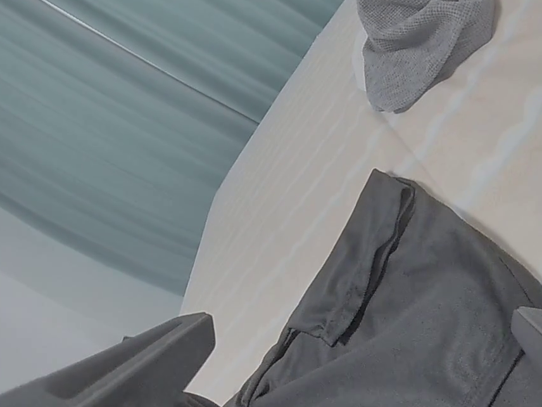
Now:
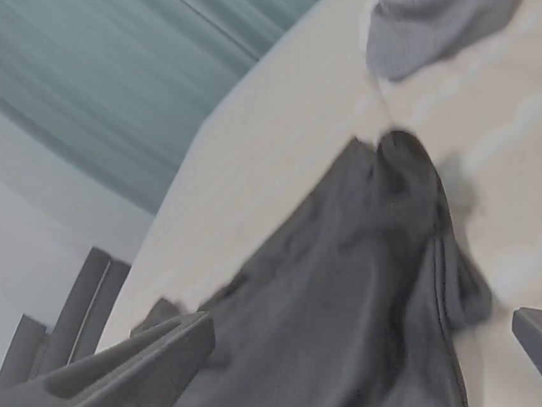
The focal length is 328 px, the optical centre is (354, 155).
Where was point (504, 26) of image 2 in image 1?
[491, 36]
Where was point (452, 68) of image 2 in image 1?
[452, 85]
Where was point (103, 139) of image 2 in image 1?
[119, 226]
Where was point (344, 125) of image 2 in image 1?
[360, 163]
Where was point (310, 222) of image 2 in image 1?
[350, 261]
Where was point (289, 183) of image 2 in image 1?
[318, 231]
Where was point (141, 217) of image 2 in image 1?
[168, 298]
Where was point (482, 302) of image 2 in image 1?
[540, 290]
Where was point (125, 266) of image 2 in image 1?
hidden
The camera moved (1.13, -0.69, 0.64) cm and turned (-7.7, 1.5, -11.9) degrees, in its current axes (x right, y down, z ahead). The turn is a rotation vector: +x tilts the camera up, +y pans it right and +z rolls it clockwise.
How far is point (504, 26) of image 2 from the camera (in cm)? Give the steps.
Match in image 1: (491, 36)
Lens distortion: too large to triangulate
Estimated depth ≈ 24.3 cm
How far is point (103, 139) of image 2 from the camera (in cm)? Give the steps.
Match in image 1: (119, 226)
Lens distortion: too large to triangulate
Estimated depth ≈ 183.7 cm
